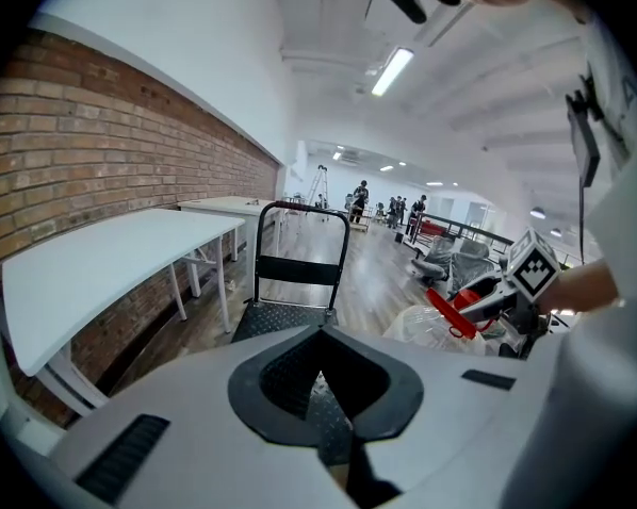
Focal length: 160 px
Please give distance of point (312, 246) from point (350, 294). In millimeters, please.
1374mm.
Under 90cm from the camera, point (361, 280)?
No.
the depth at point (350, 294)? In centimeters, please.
163.1cm.
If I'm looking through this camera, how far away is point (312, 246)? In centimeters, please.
280.8cm.
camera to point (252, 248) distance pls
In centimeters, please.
96.2cm.
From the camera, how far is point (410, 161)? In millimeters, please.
3232mm.
